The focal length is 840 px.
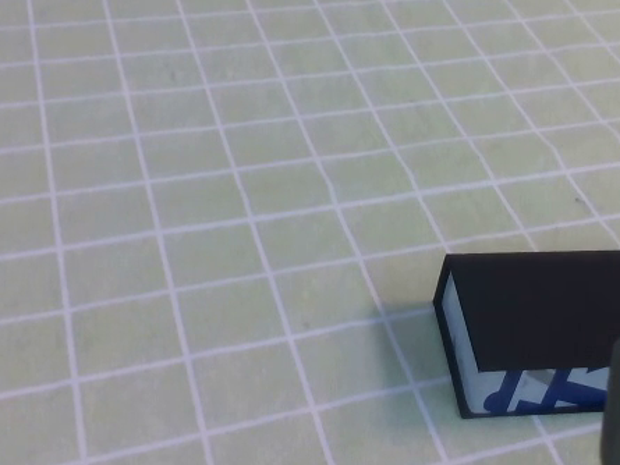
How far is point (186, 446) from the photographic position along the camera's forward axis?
36.2cm

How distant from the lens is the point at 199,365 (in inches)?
15.36

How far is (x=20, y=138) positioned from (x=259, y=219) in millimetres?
148

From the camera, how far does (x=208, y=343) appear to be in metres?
0.40

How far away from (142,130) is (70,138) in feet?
0.13

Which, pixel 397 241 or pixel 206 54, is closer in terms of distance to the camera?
pixel 397 241

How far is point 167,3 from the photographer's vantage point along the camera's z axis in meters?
0.60

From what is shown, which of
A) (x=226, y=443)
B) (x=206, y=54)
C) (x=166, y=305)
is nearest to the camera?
(x=226, y=443)

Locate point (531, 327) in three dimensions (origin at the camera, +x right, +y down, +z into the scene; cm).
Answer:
(9.8, 4.2, 36.7)

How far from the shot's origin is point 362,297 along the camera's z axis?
1.391 ft

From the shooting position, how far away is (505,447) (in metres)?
0.37

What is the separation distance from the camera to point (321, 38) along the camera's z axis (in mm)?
583

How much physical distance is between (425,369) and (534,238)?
11.3cm

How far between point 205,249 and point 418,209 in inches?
4.77

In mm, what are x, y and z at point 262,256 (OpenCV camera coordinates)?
(-25, 13, 439)

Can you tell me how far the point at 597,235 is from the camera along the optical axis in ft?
1.53

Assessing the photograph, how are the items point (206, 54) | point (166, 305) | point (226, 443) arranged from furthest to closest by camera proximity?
point (206, 54), point (166, 305), point (226, 443)

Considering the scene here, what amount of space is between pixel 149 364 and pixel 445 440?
0.14 meters

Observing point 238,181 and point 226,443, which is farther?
point 238,181

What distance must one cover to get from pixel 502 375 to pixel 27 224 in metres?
0.25

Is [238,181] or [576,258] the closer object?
[576,258]

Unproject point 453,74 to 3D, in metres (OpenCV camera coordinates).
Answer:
(0.097, -0.107, 0.564)

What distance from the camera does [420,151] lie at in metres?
0.51
